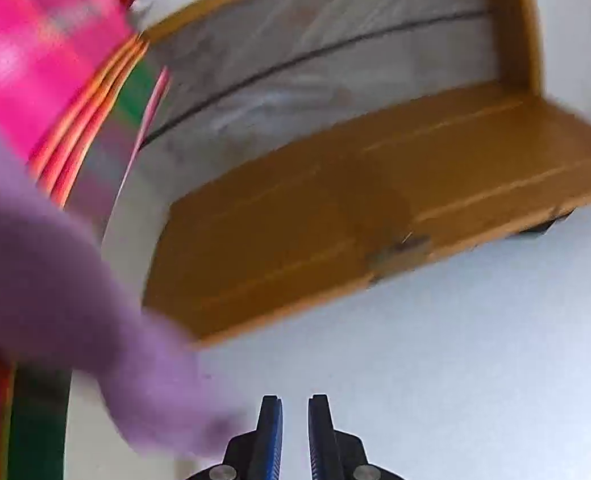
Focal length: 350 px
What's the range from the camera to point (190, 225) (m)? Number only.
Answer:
1.53
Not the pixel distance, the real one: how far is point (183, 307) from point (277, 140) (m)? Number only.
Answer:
1.00
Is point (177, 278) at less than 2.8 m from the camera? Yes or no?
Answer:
Yes
